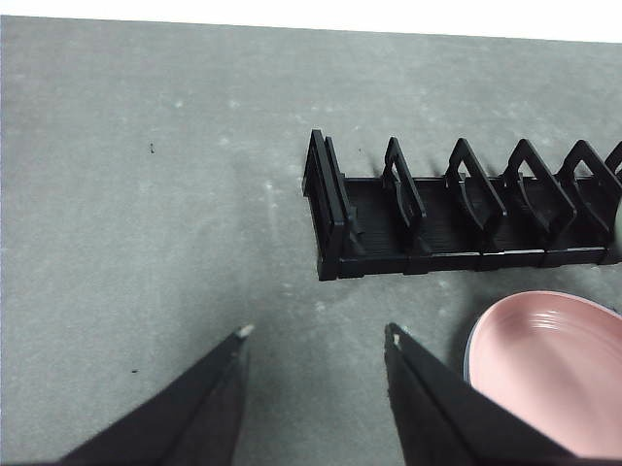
**Question:** How should the jaws travel relative to themselves to get to the pink plate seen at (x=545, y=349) in cm? Number only. Use signs: + is right and up and forward.
**Answer:** 19.9, -16.2, 22.5

